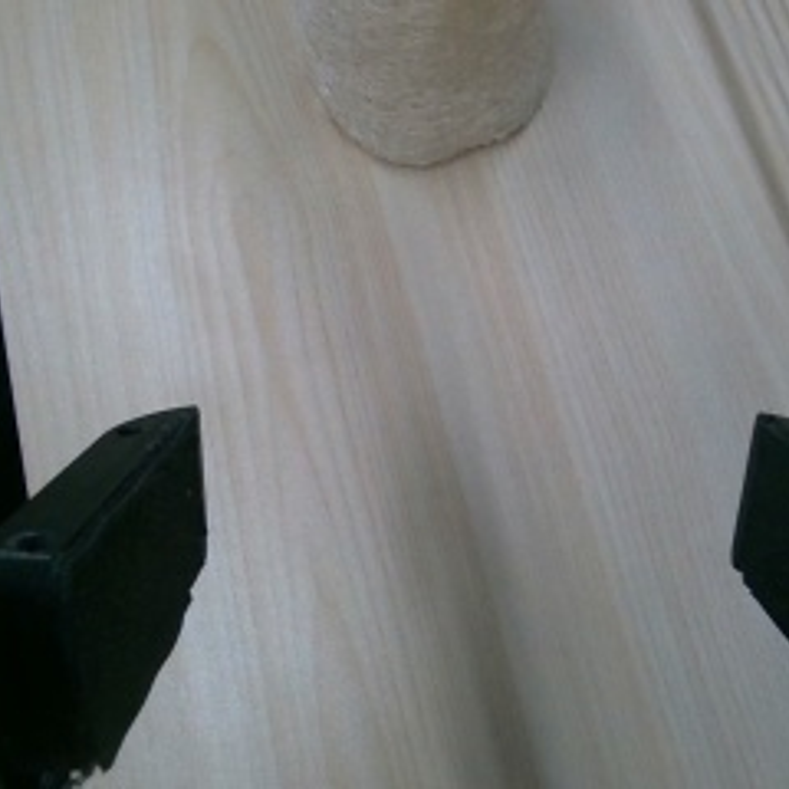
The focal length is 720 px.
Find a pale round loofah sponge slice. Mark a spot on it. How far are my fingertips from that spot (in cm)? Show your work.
Where the fingertips would meet: pixel (455, 449), depth ≈ 11.2 cm
Pale round loofah sponge slice: pixel (432, 67), depth ≈ 15.4 cm
Ahead = object depth - fingertip depth = 15.4 - 11.2 = 4.2 cm
Right of the fingertips ≈ -0.2 cm
Down from the fingertips ≈ -8.0 cm
Straight-line distance = √(ahead² + right² + down²) = √(4.2² + (-0.2)² + (-8.0)²) = 9.0 cm
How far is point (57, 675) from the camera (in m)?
0.065
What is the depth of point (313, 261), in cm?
18.8
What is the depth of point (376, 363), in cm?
18.2
